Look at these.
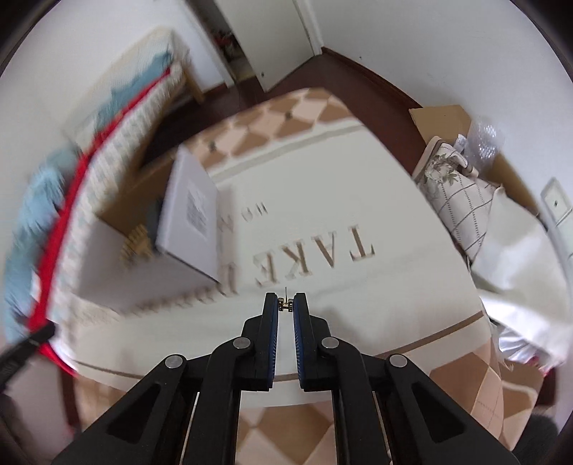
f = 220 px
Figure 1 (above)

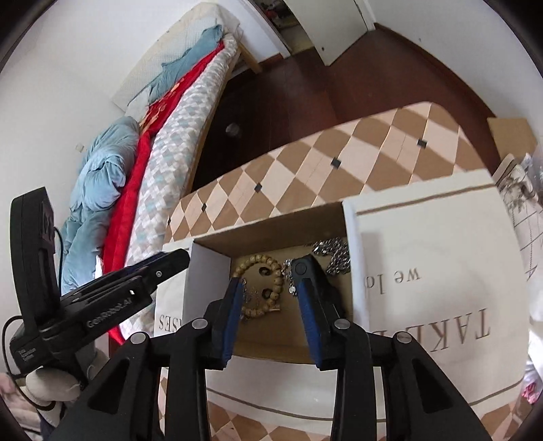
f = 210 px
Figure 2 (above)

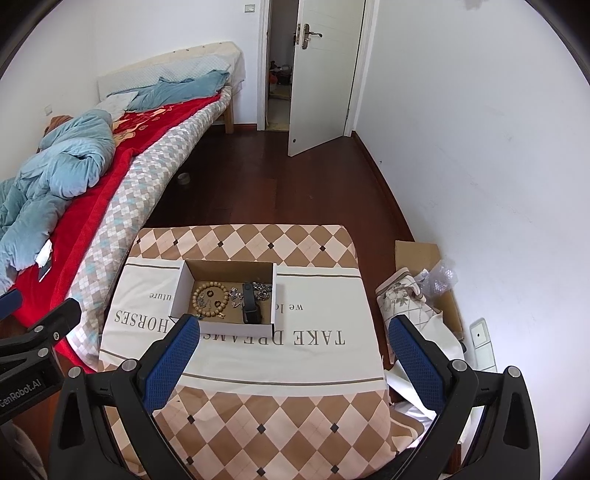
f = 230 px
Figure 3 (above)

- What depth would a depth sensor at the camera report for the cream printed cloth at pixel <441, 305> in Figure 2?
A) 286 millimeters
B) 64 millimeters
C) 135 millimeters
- C
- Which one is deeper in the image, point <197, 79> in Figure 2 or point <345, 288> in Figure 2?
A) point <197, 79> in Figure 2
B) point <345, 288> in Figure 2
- A
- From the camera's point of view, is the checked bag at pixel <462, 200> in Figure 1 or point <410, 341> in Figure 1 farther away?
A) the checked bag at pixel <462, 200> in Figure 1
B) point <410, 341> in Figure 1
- A
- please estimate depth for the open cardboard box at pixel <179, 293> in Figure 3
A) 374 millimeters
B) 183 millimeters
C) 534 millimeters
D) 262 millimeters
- A
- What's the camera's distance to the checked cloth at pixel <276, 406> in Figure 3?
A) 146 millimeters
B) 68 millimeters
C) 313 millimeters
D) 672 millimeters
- C
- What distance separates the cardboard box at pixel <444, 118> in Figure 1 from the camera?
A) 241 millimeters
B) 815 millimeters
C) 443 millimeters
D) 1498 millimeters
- C
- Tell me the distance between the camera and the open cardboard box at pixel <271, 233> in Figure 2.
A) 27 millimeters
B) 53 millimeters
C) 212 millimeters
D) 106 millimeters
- C
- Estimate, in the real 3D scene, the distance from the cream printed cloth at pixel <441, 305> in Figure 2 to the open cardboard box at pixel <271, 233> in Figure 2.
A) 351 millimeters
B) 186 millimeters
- B
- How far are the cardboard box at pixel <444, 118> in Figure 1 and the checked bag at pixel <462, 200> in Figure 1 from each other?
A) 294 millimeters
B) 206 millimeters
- A
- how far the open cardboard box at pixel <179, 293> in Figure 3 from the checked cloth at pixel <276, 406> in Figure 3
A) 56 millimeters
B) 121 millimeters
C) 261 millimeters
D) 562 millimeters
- C
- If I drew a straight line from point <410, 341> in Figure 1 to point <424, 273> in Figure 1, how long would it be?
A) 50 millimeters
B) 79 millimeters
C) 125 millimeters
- A
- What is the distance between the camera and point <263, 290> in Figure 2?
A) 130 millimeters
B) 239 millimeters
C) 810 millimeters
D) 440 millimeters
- B
